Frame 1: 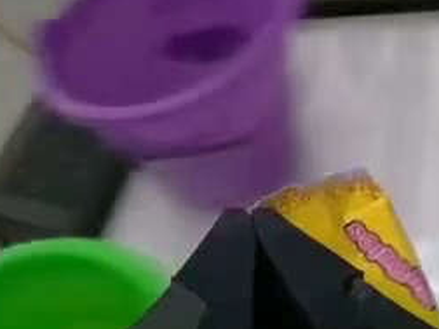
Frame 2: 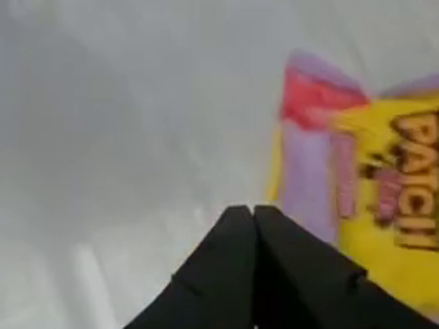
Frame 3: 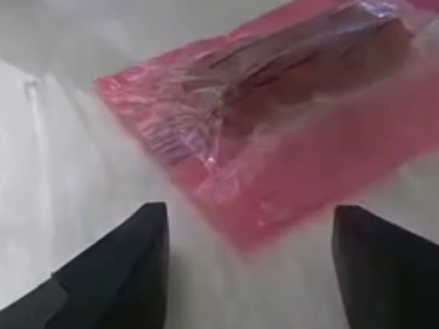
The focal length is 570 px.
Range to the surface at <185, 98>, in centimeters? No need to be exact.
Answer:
15
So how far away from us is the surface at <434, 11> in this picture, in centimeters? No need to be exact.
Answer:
19
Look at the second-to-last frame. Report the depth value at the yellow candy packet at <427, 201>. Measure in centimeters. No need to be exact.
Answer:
16
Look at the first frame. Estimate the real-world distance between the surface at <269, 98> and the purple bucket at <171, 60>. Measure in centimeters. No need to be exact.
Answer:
14
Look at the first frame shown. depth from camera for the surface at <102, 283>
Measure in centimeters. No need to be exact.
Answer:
24
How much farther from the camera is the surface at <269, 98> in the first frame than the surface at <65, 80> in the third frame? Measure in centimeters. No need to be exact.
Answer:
16
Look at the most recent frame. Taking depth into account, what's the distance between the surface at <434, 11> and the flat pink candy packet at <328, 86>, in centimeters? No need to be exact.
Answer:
6
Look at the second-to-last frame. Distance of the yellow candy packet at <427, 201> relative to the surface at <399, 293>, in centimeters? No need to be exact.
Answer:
3
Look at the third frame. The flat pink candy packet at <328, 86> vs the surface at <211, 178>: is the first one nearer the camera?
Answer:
no
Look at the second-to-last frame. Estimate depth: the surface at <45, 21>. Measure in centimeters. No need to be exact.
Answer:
20
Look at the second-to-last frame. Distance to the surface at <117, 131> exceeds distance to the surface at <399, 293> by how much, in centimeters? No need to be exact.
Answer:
3
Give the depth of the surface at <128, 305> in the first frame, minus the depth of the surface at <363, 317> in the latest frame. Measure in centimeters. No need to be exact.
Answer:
14
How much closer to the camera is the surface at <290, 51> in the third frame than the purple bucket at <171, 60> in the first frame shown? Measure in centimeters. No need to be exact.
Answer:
27
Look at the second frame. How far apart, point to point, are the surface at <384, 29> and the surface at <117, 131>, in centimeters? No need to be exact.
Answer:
10
